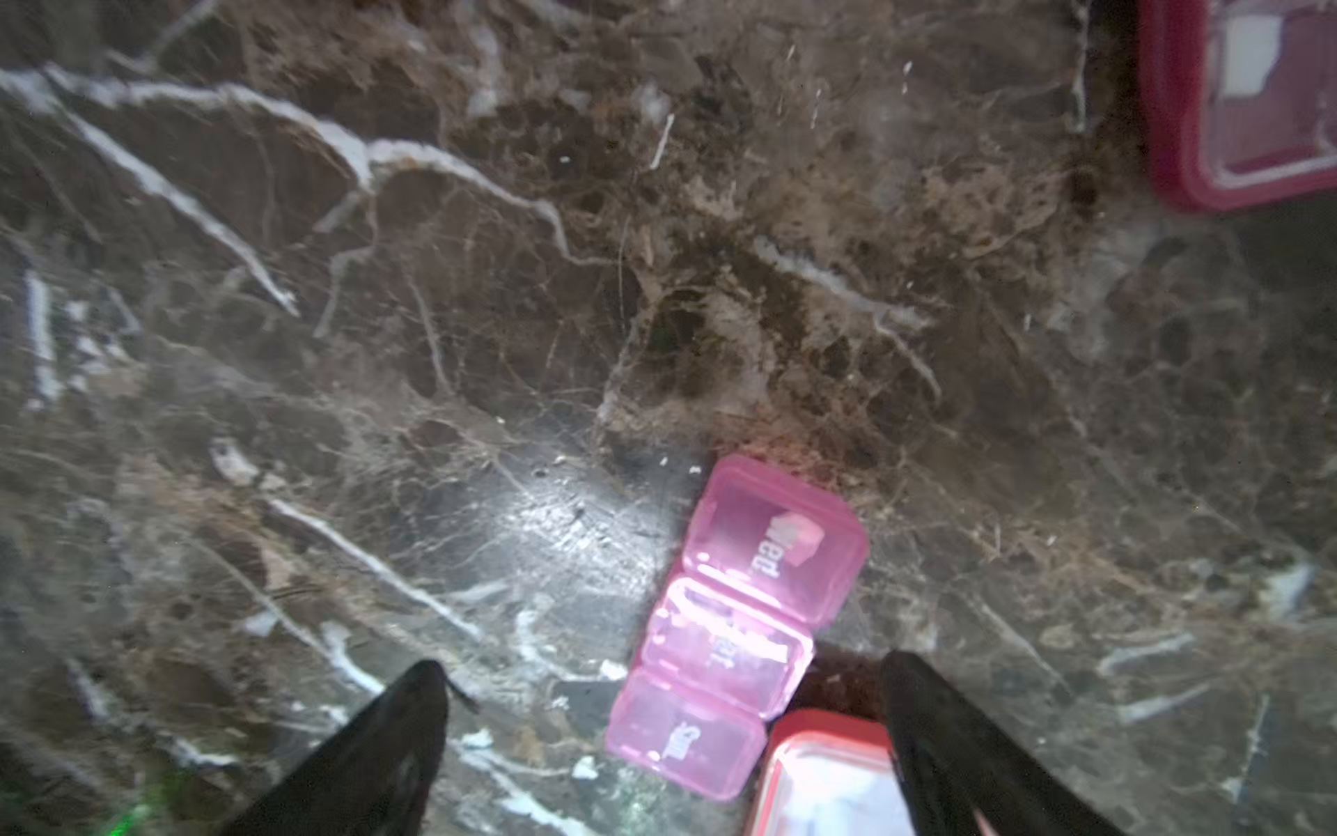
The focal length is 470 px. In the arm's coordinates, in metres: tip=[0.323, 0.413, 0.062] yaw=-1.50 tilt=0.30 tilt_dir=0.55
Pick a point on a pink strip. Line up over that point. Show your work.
Pink strip: pixel (737, 621)
Spot straight below the gripper: (683, 604)
Error right in the picture: about 0.014 m
Error up in the picture: about -0.003 m
Picture right, in the arm's axes = (cos(yaw), sin(yaw)) = (cos(-1.50), sin(-1.50)) = (0.071, -0.997)
Picture up, in the arm's axes = (-sin(yaw), cos(yaw)) = (0.997, 0.071)
Move = error right * picture right + error up * picture up = 0.014 * (0.071, -0.997) + (-0.003) * (0.997, 0.071) = (-0.002, -0.014) m
Goal = tip + move = (0.323, 0.413) + (-0.002, -0.014) = (0.321, 0.399) m
Distance to move = sqrt((-0.002)^2 + (-0.014)^2) = 0.014 m
Already lined up (within 0.02 m)? 0.014 < 0.02, so yes
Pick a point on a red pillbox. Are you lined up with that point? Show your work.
Red pillbox: pixel (824, 775)
Spot straight below the gripper: (683, 604)
Error right in the picture: about 0.040 m
Error up in the picture: about -0.050 m
Picture right, in the arm's axes = (cos(yaw), sin(yaw)) = (cos(-1.50), sin(-1.50)) = (0.071, -0.997)
Picture up, in the arm's axes = (-sin(yaw), cos(yaw)) = (0.997, 0.071)
Move = error right * picture right + error up * picture up = 0.040 * (0.071, -0.997) + (-0.050) * (0.997, 0.071) = (-0.047, -0.043) m
Goal = tip + move = (0.323, 0.413) + (-0.047, -0.043) = (0.276, 0.370) m
Distance to move = sqrt((-0.047)^2 + (-0.043)^2) = 0.064 m
Lined up (within 0.02 m)? 0.064 >= 0.02, so no
